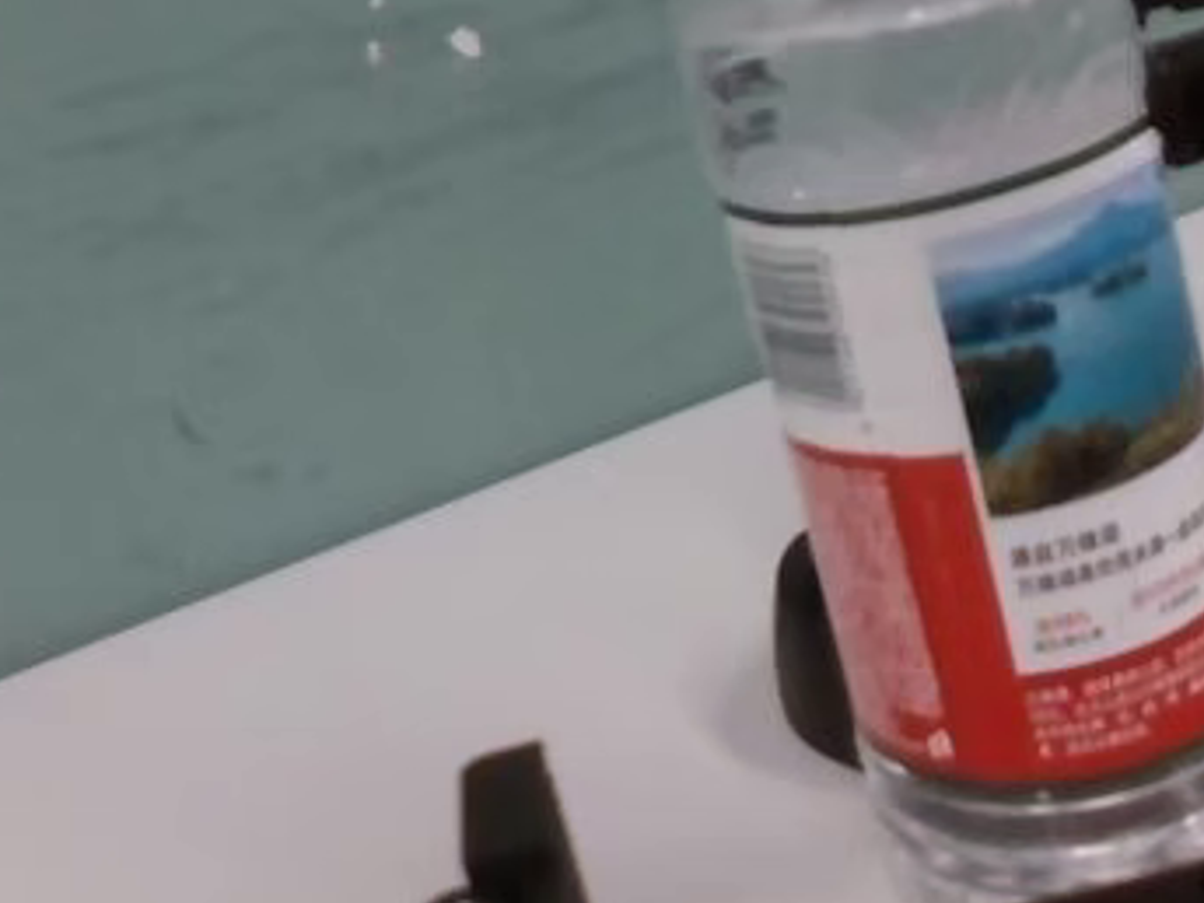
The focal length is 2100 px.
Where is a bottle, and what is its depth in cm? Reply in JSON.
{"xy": [908, 33], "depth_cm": 27.8}
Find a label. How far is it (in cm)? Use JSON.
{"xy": [985, 362], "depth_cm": 28.7}
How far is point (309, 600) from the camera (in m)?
0.551
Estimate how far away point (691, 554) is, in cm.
51.5
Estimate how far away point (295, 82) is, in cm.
56.2
